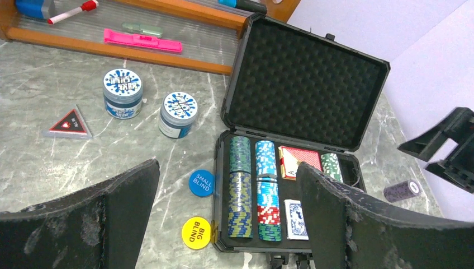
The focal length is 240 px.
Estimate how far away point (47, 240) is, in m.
0.062
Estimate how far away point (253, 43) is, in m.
0.443
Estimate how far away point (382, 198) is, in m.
0.602
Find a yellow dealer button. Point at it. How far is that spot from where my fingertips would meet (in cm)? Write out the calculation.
Where the fingertips would meet: pixel (226, 164), depth ≈ 14.9 cm
Yellow dealer button: pixel (196, 227), depth ≈ 40.4 cm
Ahead = object depth - fingertip depth = 40.4 - 14.9 = 25.5 cm
Right of the fingertips ≈ -6.1 cm
Down from the fingertips ≈ 13.5 cm
Total distance = sqrt(ahead^2 + right^2 + down^2) = sqrt(25.5^2 + (-6.1)^2 + 13.5^2) = 29.5 cm
